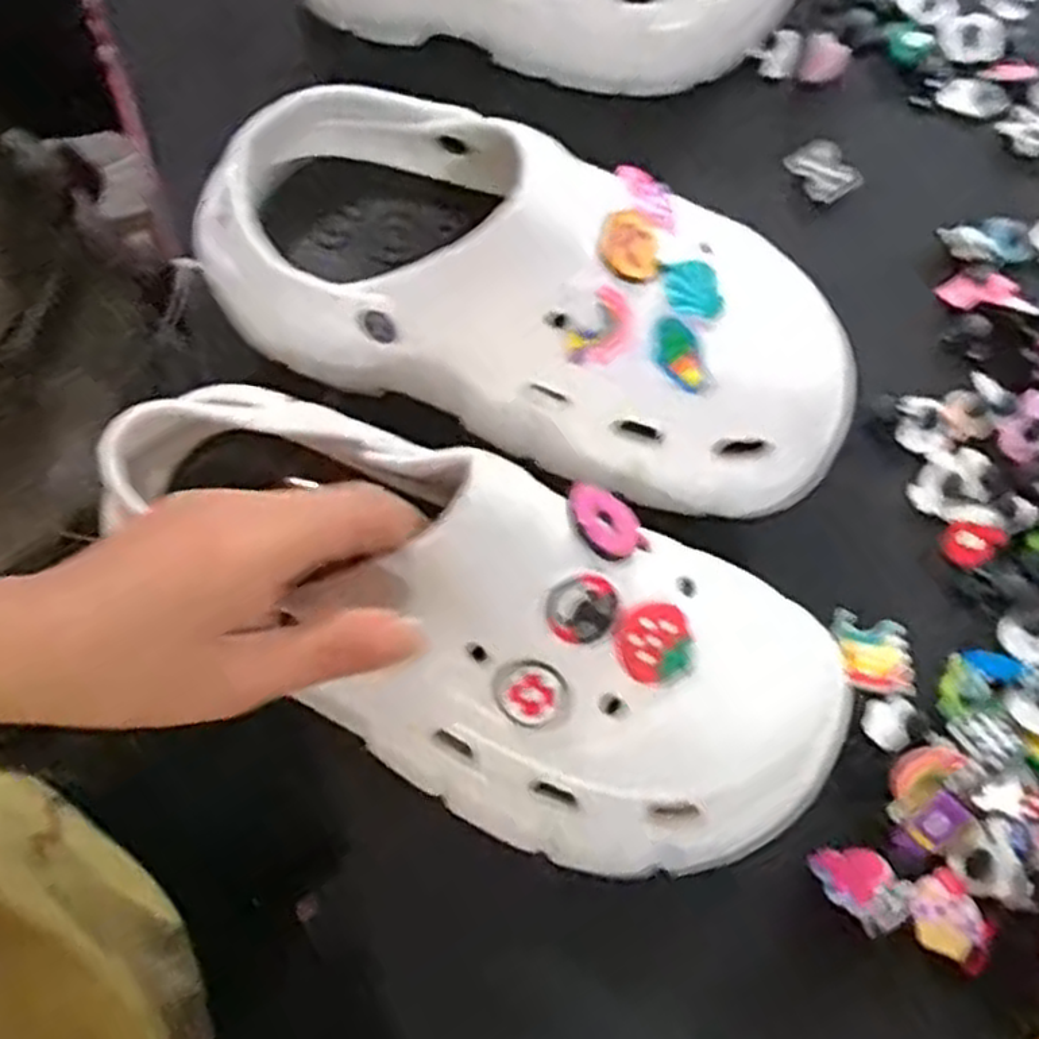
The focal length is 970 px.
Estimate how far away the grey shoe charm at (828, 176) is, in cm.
46.2
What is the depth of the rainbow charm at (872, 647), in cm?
39.3
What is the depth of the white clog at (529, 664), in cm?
31.8
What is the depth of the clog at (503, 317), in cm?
38.0
